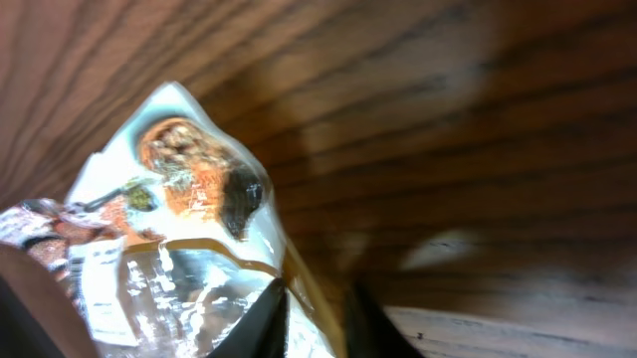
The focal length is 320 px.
Query: Moving the packet near (157, 245) which way, right or left, would make it less off-centre in the picture?
Result: right
Query: Relative to the white label near (109, 326), is steering to the left a move toward or away from it?
Result: toward
